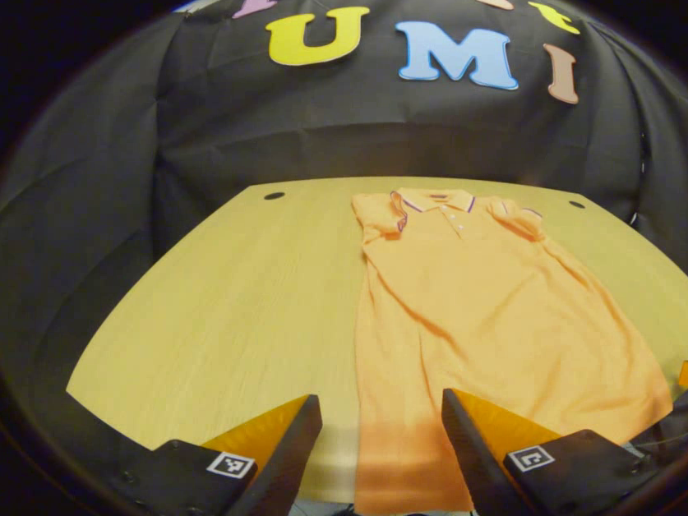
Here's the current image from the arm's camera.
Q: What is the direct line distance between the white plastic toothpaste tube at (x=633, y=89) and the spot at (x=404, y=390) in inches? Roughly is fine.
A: Can't see any white plastic toothpaste tube.
Q: Is distance camera to the orange polo shirt at (x=483, y=323) smaller than 4 in? Yes or no?
A: No.
Q: From where the camera is, is the spot at (x=489, y=430) the more distant one compared to the spot at (x=316, y=96)? Yes or no?
A: No.
